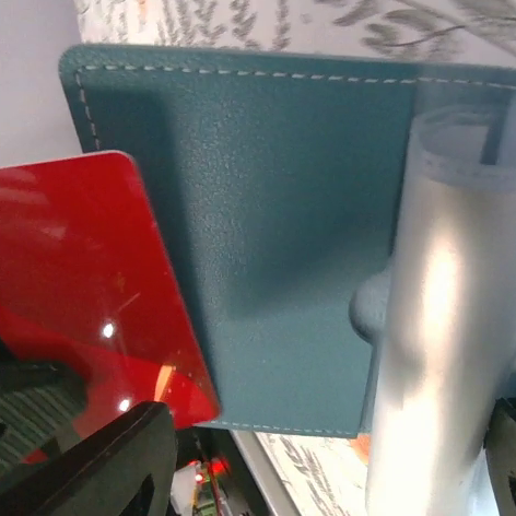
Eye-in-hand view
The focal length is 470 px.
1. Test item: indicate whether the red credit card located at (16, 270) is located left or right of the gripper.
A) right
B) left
B) left
